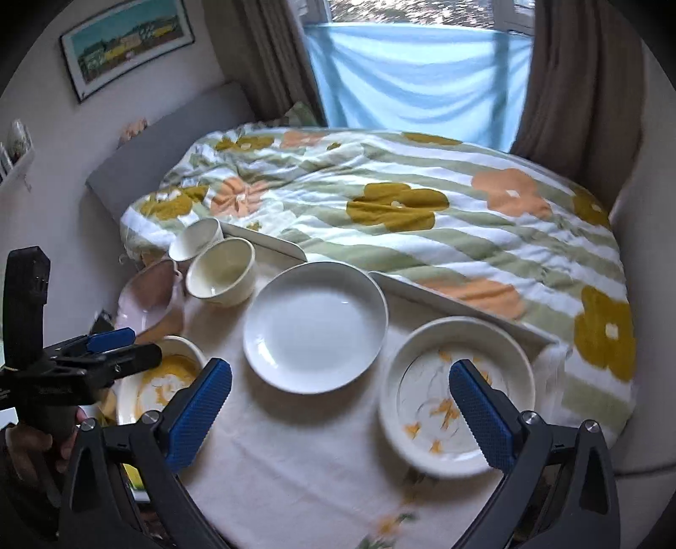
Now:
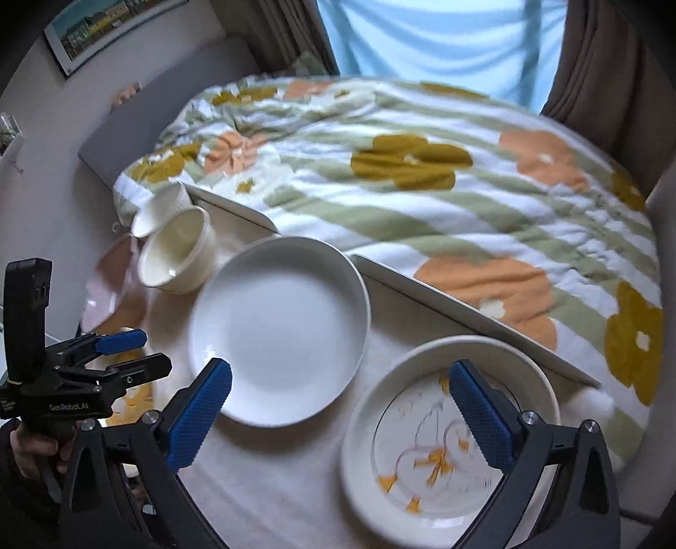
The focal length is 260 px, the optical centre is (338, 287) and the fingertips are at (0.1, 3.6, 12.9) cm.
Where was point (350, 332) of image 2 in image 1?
[372, 326]
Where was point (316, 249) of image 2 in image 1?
[342, 270]
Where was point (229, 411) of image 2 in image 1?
[282, 385]
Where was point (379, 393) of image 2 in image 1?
[396, 365]
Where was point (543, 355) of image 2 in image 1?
[516, 329]
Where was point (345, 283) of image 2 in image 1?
[364, 293]
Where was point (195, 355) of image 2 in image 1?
[250, 353]
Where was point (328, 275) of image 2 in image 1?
[351, 289]
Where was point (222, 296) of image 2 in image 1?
[266, 308]
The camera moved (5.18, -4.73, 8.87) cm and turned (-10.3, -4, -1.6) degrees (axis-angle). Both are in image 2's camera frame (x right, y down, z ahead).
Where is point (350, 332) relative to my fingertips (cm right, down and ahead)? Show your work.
Match in image 1: (372, 326)
Lens distortion: small
With the camera's turn undone = (372, 326) rotated by (10.3, 4, 1.6) degrees = (390, 280)
Disparity in y = 280 − 332 = -52 px
Pixels from centre = 280 − 287 = -7 px
Depth = (focal length × move down − pixels from centre × move ahead) / disparity = (260 × (-4.73) − (-7) × 8.87) / (-52) = (-1229.8 − (-62.09)) / (-52) = -1167.71 / (-52) = 22.5 cm
Right of the camera = (x − centre x) × depth / focal length = (350 − 338) × 22.5 / 260 = 1.0 cm
Down from the camera = (y − centre y) × depth / focal length = (332 − 287) × 22.5 / 260 = 3.9 cm
From the fingertips = (right, down, depth) − fingertips = (1.0, 3.9, 22.5) − (0.1, 3.6, 12.9) = (0.9, 0.3, 9.6) cm
Is that point where the fingertips would close? no
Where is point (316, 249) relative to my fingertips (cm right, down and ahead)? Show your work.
Match in image 1: (342, 270)
Lens distortion: small
With the camera's turn undone = (342, 270) rotated by (10.3, 4, 1.6) degrees = (362, 222)
Disparity in x = 362 − 316 = 46 px
Pixels from centre = 362 − 338 = 24 px
Depth = (focal length × move right − pixels from centre × move ahead) / disparity = (260 × 5.18 − 24 × 8.87) / 46 = (1346.8 − 212.88) / 46 = 1133.92 / 46 = 24.7 cm
Right of the camera = (x − centre x) × depth / focal length = (316 − 338) × 24.7 / 260 = -2.1 cm
Down from the camera = (y − centre y) × depth / focal length = (249 − 287) × 24.7 / 260 = -3.6 cm
From the fingertips = (right, down, depth) − fingertips = (-2.1, -3.6, 24.7) − (0.1, 3.6, 12.9) = (-2.2, -7.2, 11.8) cm
Is that point where the fingertips would close? no
